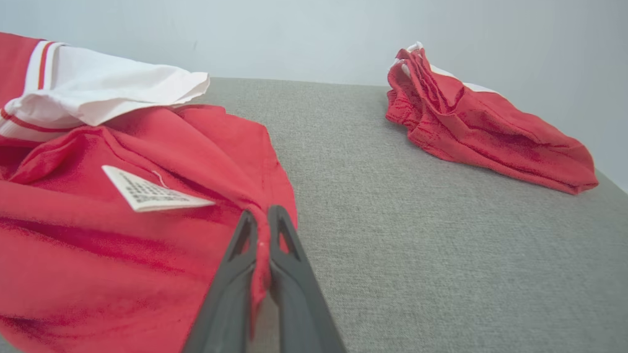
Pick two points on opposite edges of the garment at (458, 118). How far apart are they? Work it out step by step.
True size ≈ 19.7 cm
Opposite edges: (387, 75), (578, 193)
Size in the image = √((578 - 387)² + (193 - 75)²) = 225 px
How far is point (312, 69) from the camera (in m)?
0.554
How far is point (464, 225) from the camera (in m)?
0.206
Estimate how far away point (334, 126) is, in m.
0.294
